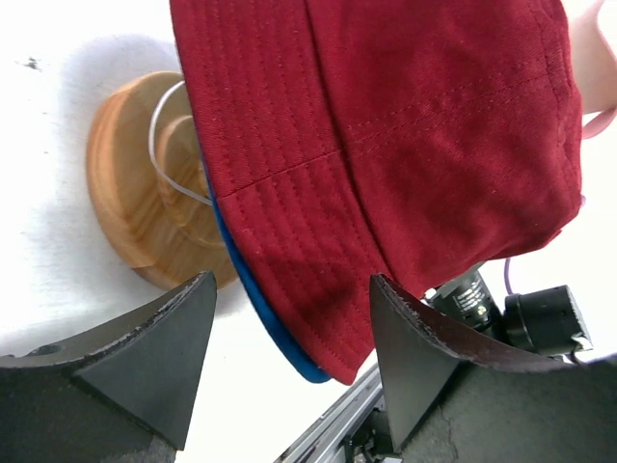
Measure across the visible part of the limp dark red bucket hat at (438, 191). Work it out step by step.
Real span: about 14.1 cm
Edge pixels: (215, 191), (579, 191)
Apparent span = 579 - 215 = 364 px
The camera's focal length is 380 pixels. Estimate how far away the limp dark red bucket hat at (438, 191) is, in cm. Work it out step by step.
Depth = focal length * real span / apparent span = 380 * 14.1 / 364 = 14.7 cm
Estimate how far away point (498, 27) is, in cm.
13.0
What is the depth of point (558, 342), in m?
0.322
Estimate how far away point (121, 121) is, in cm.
21.1
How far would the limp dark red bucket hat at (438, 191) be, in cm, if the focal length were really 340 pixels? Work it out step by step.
Depth = focal length * real span / apparent span = 340 * 14.1 / 364 = 13.2 cm
